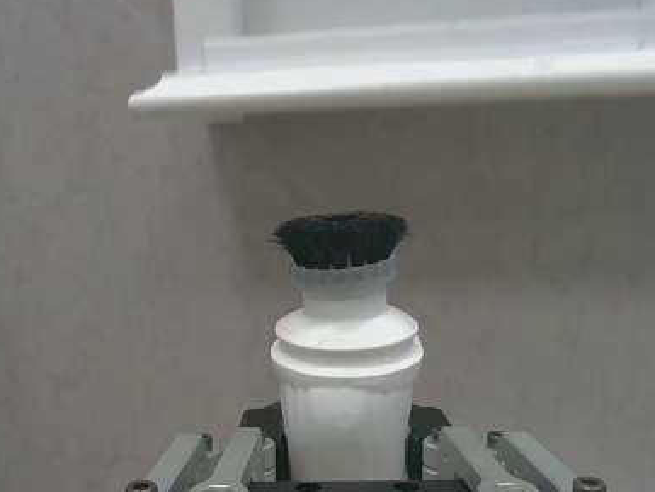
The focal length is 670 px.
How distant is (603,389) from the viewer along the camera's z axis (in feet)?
1.544

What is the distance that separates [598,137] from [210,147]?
269mm

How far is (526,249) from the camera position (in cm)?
46.7

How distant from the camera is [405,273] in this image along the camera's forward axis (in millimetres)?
481

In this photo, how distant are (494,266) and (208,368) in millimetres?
228

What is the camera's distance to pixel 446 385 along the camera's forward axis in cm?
48.7

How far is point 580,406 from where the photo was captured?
474 mm

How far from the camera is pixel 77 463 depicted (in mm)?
548

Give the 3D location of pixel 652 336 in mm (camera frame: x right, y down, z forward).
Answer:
(222, 62, 461)

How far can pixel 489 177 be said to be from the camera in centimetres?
46.5

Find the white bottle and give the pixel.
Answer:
(342, 389)

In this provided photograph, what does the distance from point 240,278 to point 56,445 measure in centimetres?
22.1

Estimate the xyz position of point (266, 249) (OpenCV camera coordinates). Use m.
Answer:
(-0.045, 0.003, 0.496)

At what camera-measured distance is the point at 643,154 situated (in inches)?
17.63
